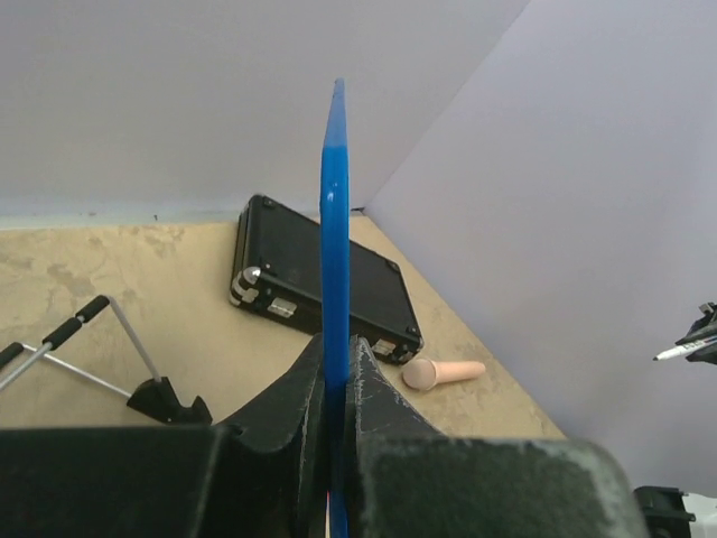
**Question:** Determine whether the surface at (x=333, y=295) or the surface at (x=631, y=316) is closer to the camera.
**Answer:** the surface at (x=333, y=295)

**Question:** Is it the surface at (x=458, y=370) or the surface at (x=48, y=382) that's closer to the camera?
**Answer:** the surface at (x=48, y=382)

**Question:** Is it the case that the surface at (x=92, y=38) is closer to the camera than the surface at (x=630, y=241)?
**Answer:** yep

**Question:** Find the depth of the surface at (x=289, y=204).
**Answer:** 84.6 cm

